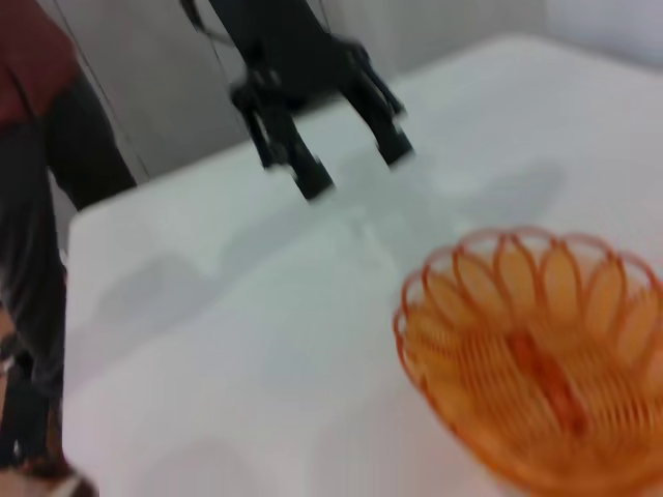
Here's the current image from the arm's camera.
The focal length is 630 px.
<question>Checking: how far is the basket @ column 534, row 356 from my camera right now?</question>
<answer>Approx. 35.4 cm.</answer>
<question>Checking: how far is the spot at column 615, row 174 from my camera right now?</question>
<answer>Approx. 52.0 cm.</answer>
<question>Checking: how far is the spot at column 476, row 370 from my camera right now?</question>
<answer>Approx. 35.7 cm.</answer>
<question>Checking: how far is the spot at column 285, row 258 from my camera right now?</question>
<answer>Approx. 54.6 cm.</answer>
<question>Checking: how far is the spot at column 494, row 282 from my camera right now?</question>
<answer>Approx. 38.7 cm.</answer>
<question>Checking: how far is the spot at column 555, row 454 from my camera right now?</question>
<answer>Approx. 30.3 cm.</answer>
